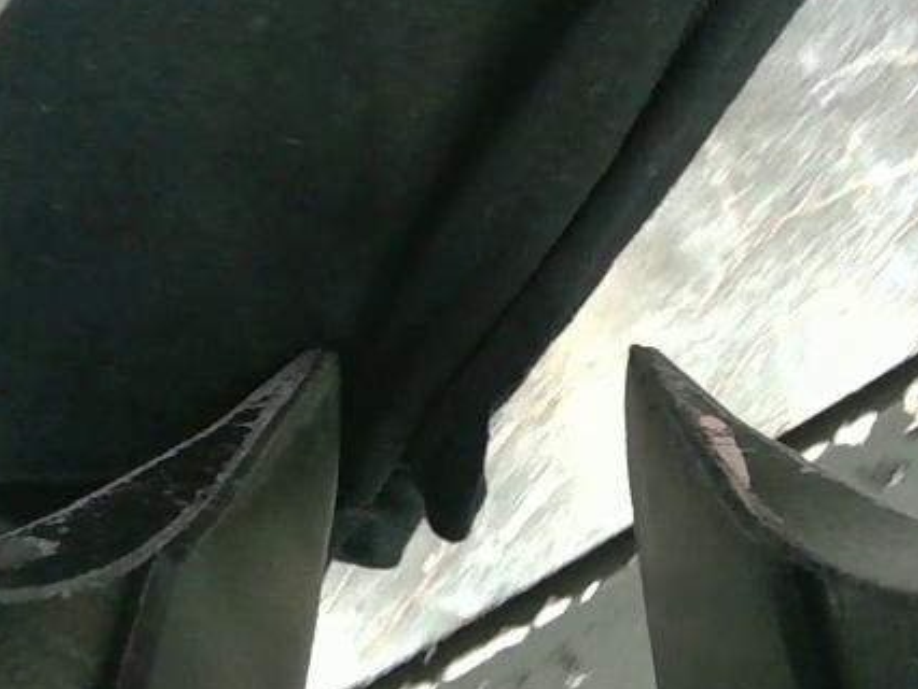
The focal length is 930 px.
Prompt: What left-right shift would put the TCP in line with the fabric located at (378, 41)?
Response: left 1.5cm

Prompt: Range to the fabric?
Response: 14.3cm

